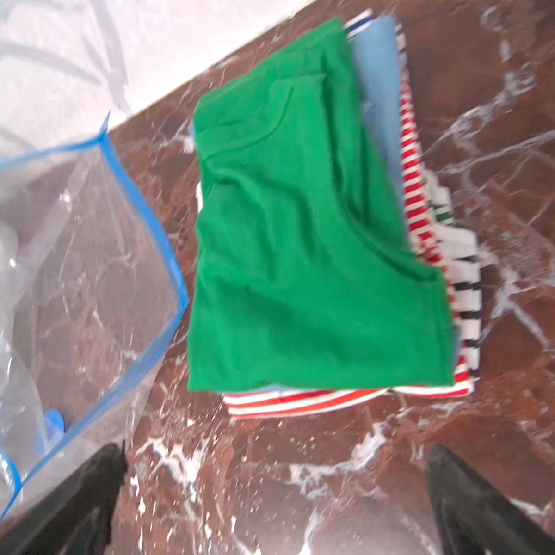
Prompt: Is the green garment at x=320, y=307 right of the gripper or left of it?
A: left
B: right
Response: B

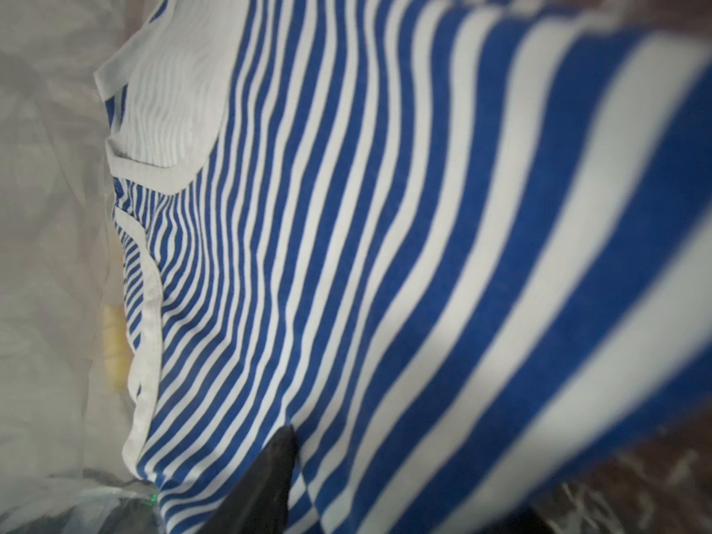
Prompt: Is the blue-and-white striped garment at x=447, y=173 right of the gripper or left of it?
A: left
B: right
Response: B

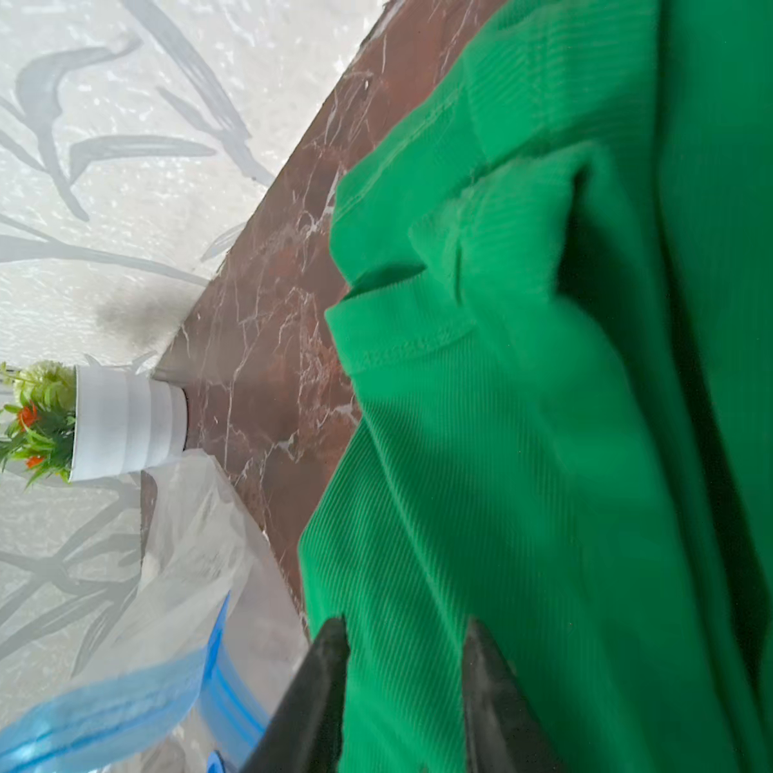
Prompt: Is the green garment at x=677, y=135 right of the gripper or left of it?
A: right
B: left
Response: A

